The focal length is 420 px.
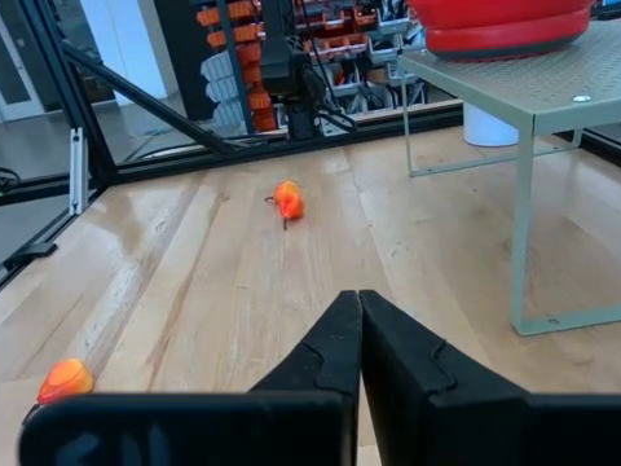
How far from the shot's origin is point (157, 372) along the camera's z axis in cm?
31.6

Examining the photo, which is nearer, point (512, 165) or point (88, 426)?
point (88, 426)

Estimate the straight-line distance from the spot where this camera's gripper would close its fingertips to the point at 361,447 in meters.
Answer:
0.162

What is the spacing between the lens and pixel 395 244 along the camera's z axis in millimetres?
417

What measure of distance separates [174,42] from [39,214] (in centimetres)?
338.4

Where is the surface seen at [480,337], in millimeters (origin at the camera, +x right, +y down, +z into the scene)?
(120, 73, 290)

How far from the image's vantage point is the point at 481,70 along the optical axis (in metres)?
0.330

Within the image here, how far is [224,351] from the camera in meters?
0.324

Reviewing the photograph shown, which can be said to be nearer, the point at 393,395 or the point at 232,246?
the point at 393,395

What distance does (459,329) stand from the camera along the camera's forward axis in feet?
0.983

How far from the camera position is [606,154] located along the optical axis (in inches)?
19.90

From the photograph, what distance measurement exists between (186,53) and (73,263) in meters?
3.620

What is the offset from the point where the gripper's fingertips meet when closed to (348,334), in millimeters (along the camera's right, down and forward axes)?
(-5, 0, -32)

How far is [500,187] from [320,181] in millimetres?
239

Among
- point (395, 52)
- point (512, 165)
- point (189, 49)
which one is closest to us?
point (512, 165)

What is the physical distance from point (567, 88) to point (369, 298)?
0.225 m

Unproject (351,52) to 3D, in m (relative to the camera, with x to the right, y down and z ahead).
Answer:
(0.214, -0.943, 2.170)

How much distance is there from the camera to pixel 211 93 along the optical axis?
269.0 cm

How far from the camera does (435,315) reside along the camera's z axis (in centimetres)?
31.8

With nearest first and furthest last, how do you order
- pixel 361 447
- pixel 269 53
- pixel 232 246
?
1. pixel 361 447
2. pixel 232 246
3. pixel 269 53

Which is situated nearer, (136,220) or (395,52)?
(136,220)

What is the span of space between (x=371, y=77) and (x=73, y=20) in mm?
3428

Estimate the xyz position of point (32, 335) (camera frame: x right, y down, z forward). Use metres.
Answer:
(-0.257, 0.095, 0.384)

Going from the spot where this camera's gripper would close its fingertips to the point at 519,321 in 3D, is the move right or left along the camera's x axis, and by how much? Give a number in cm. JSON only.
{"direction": "right", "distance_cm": 13.4}

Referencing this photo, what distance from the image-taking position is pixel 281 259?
1.412 ft

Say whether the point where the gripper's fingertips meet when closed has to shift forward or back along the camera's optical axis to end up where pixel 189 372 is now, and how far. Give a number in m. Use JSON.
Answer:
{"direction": "forward", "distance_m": 0.201}

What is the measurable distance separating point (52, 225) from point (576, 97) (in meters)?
0.655
